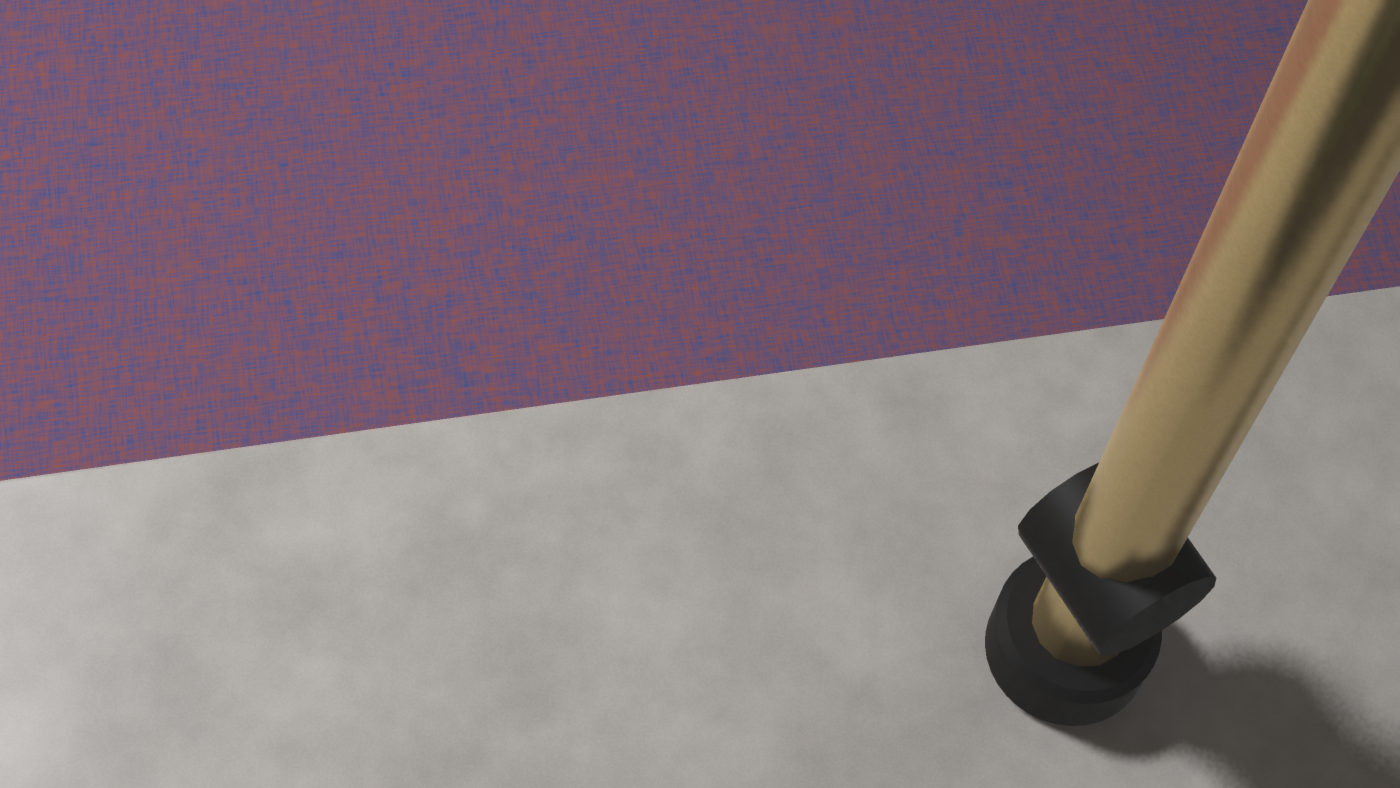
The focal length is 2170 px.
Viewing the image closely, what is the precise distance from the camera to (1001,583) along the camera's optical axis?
92.9cm

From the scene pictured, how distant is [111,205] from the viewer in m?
1.741

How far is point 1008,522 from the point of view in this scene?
94.2cm

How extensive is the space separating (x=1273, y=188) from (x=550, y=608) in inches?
16.87

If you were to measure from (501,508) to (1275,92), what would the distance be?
0.462m

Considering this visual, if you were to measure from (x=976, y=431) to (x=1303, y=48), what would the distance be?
0.442 metres

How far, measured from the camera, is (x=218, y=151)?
177.0 cm

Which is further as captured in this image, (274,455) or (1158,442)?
(274,455)

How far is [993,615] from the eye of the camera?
0.895m

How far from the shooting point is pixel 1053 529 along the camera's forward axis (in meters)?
0.814

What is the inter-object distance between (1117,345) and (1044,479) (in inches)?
3.08

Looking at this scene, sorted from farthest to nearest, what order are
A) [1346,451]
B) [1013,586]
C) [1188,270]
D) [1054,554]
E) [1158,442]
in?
1. [1346,451]
2. [1013,586]
3. [1054,554]
4. [1158,442]
5. [1188,270]

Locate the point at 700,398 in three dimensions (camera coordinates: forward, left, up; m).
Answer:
(0.964, 0.000, -0.002)

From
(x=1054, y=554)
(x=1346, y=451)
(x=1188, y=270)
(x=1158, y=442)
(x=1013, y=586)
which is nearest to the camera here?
(x=1188, y=270)

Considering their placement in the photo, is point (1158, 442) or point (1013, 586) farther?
point (1013, 586)

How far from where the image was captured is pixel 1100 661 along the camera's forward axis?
872mm

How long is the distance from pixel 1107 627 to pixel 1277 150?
0.281 meters

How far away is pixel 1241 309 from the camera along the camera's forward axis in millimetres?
621

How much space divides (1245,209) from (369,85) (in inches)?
51.40

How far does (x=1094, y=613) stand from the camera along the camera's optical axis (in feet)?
2.640

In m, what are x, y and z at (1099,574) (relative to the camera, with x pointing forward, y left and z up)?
(0.800, -0.147, -0.067)

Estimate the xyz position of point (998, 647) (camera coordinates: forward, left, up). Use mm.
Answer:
(886, -122, -104)

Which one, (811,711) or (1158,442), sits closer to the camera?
(1158,442)
